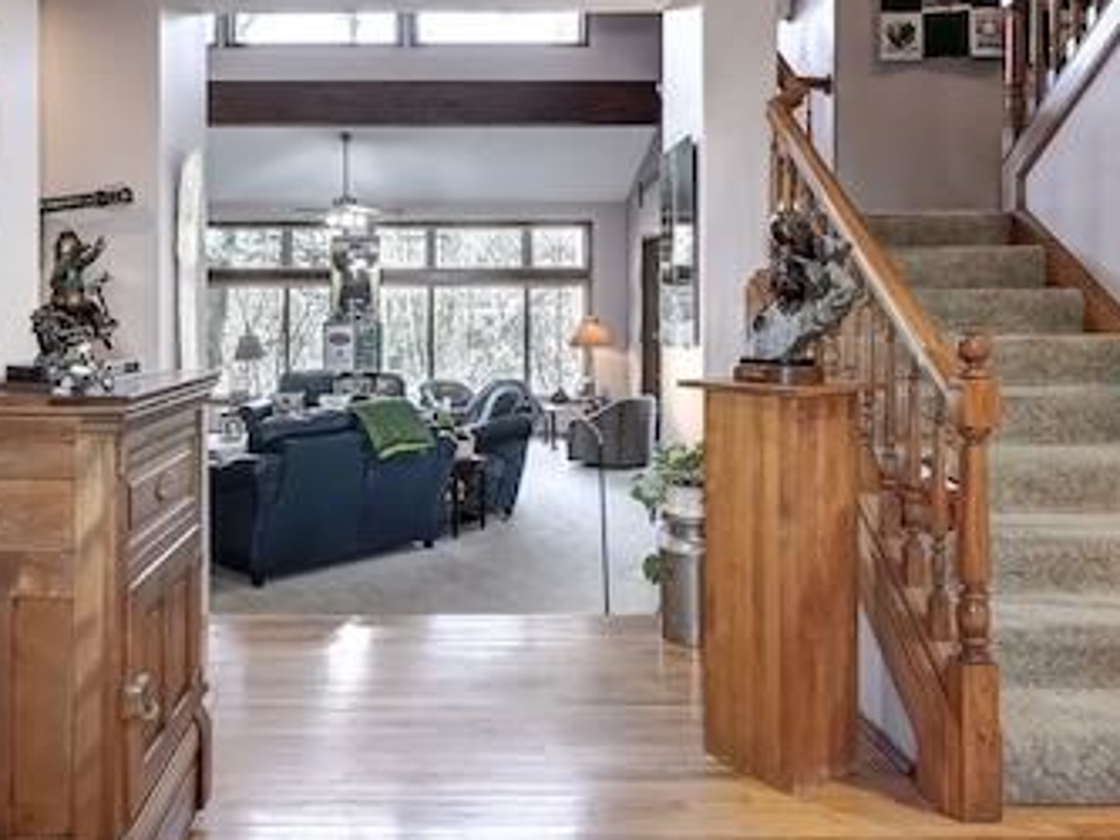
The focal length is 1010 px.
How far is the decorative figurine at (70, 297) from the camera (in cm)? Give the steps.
Opposite edges: (71, 229), (71, 383)
True size ≈ 34.2 cm
Apparent size = 383 - 229 = 154 px
Depth = focal length * true size / apparent size = 1010 * 34.2 / 154 = 224.3 cm
